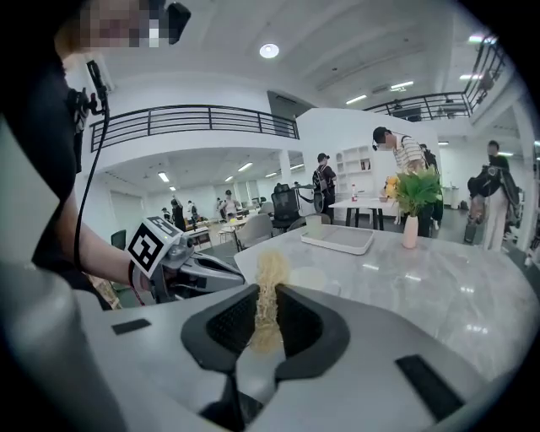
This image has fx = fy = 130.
What's the distance from my viewpoint to the sponge located at (267,295)? No need to be exact. Spell it out.
Answer:
ten centimetres
What's the distance from my viewpoint to pixel (352,149)? No need to be exact. Spell it out.
Answer:
two hundred seventy-three centimetres
What's the distance from my viewpoint to pixel (262,305)? No need to be exact. Spell it out.
Answer:
nine centimetres
What's the distance from my viewpoint to pixel (343,194)? No need to be exact. Spell it out.
Answer:
three hundred twenty-one centimetres
What's the distance from my viewpoint to pixel (283,155)? No need to be exact. Spell it out.
Answer:
three hundred sixty-eight centimetres
What's the distance from my viewpoint to pixel (184,244)? No need to be exact. Spell it out.
Answer:
nineteen centimetres
Please compute the straight-line distance between the sponge located at (267,295) and pixel (352,149). No need to be exact. Spell it out.
Answer:
three hundred eighty-nine centimetres
